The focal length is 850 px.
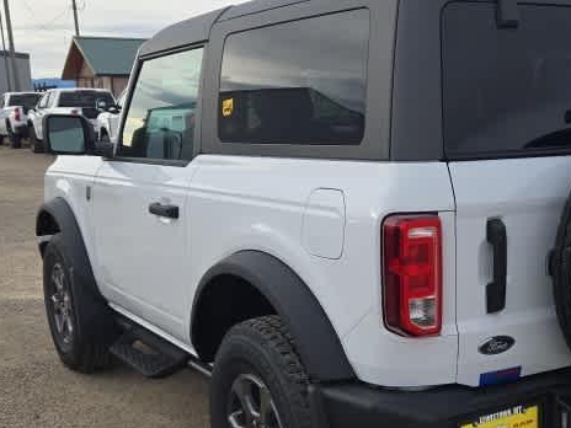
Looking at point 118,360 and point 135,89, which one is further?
point 118,360

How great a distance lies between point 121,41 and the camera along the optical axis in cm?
4707

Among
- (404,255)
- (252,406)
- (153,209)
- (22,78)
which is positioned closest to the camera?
(404,255)

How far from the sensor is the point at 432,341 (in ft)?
8.03

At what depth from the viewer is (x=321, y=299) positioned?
8.83 feet

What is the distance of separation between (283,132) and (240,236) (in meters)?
0.41

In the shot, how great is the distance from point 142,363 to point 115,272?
566mm

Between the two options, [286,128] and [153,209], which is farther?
[153,209]

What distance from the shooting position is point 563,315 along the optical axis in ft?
8.12

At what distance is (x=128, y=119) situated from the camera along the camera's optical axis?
451cm

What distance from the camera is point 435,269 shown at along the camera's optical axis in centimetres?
240

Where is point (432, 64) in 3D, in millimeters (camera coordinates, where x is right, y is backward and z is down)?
(436, -2515, -439)

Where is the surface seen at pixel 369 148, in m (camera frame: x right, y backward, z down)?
(0.26, -2.58, -0.20)

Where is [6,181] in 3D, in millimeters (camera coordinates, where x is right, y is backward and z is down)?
(-5602, -18305, -613)

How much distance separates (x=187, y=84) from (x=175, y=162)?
35 centimetres

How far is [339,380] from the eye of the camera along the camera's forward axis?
262 cm

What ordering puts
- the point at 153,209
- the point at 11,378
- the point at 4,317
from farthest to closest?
the point at 4,317 > the point at 11,378 > the point at 153,209

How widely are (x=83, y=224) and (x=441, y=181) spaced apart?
3.01 m

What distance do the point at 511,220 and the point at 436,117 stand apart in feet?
1.25

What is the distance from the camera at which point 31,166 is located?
71.8ft

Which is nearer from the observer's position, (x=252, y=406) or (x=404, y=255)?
(x=404, y=255)

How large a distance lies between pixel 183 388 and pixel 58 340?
1.01 meters

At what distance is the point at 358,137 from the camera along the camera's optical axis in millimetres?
2649
